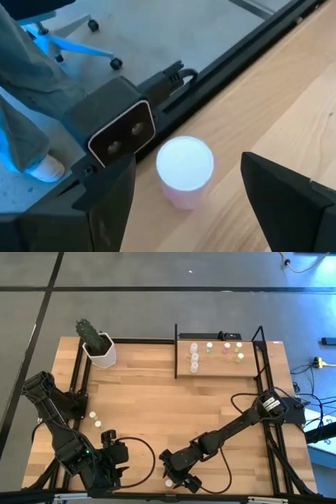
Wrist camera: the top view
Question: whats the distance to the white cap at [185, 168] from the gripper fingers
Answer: 0.8 cm

